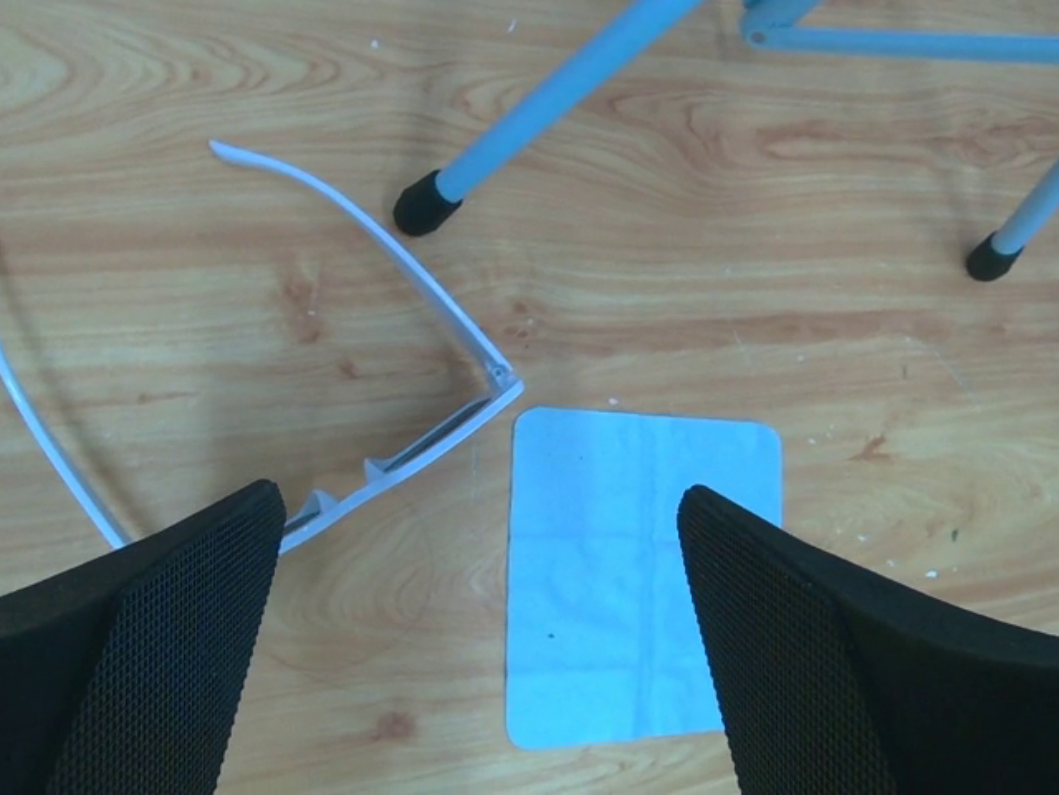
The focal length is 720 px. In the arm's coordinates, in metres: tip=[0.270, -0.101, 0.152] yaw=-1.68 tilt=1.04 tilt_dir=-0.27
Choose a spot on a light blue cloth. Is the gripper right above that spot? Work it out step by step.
Light blue cloth: pixel (604, 653)
Going straight down, the gripper lands at: (381, 500)
Error right in the picture ~ 0.099 m
Error up in the picture ~ -0.064 m
Picture right, in the arm's axes = (cos(yaw), sin(yaw)) = (cos(-1.68), sin(-1.68)) = (-0.109, -0.994)
Picture up, in the arm's axes = (-sin(yaw), cos(yaw)) = (0.994, -0.109)
Move = error right * picture right + error up * picture up = 0.099 * (-0.109, -0.994) + (-0.064) * (0.994, -0.109) = (-0.074, -0.091) m
Target = tip + move = (0.270, -0.101) + (-0.074, -0.091) = (0.196, -0.192) m
Distance to move = sqrt((-0.074)**2 + (-0.091)**2) = 0.117 m
Lined up (within 0.02 m)? 0.117 >= 0.02, so no
